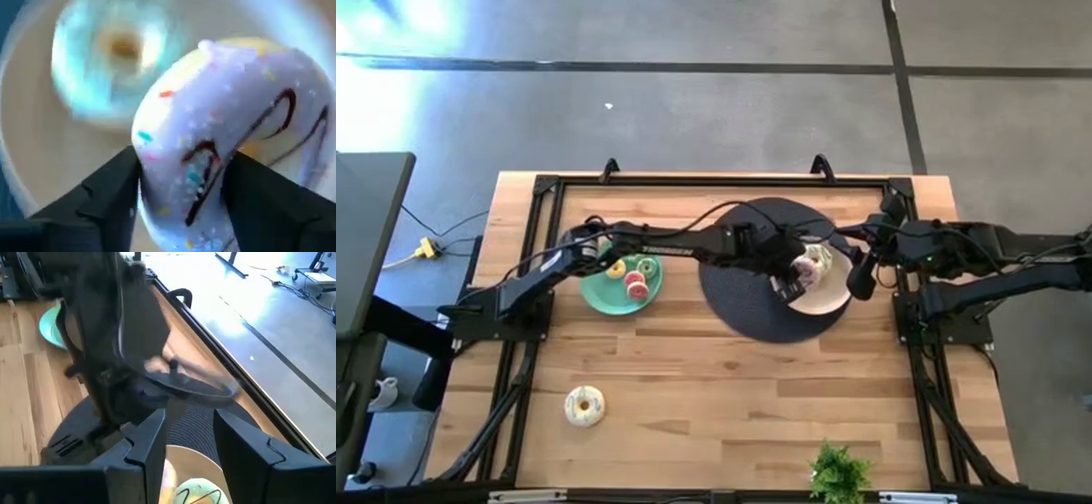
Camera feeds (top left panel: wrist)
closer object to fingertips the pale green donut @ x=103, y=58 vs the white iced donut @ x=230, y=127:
The white iced donut
